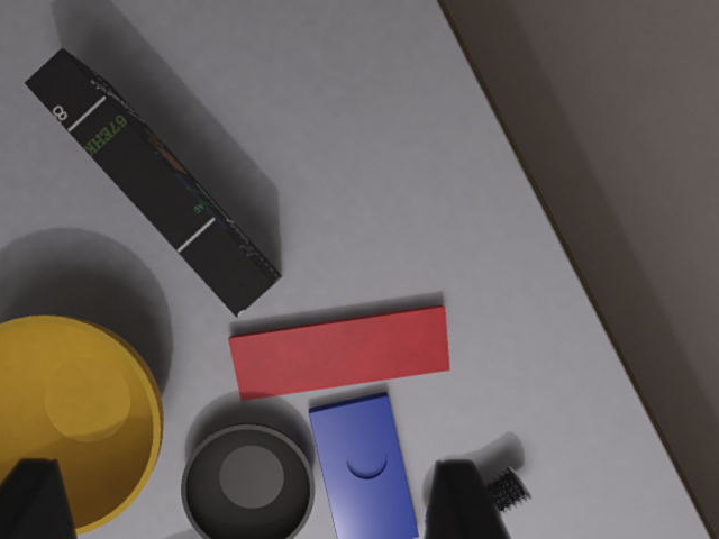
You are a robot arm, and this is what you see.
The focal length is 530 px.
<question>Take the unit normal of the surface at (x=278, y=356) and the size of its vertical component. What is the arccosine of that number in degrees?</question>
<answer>About 14°.</answer>
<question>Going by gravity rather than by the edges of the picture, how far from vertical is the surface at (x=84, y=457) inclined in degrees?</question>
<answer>About 47°.</answer>
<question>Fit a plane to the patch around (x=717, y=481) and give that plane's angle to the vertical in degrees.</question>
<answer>About 0°.</answer>
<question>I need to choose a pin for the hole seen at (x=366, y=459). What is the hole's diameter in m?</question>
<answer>About 0.03 m.</answer>
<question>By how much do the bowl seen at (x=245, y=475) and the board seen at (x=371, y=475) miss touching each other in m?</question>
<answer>About 0.01 m.</answer>
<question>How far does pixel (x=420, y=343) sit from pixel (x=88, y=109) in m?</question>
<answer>About 0.26 m.</answer>
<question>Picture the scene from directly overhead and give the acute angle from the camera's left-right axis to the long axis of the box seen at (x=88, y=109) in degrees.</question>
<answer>About 49°.</answer>
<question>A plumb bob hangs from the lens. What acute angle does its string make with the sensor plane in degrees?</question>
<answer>About 85°.</answer>
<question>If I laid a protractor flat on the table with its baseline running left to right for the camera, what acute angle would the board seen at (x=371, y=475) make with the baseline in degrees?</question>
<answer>About 78°.</answer>
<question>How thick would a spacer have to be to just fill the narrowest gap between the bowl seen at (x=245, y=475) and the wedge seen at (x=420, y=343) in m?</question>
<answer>About 0.02 m.</answer>
